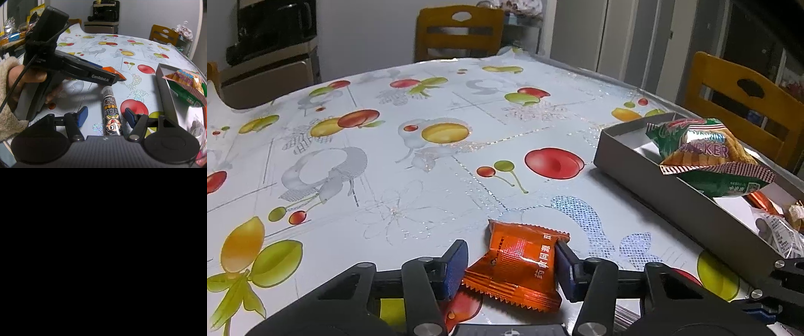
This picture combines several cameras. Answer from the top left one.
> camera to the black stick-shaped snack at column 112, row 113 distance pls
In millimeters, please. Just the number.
127
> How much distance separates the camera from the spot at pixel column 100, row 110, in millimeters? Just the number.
174
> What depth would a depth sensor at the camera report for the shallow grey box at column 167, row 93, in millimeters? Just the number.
164
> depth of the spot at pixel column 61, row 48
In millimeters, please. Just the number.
433
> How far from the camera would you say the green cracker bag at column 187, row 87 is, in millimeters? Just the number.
138
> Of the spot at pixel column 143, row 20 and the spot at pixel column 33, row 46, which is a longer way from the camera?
spot at pixel column 143, row 20
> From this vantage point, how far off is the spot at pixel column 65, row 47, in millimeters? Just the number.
443
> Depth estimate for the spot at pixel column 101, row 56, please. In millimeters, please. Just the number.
350
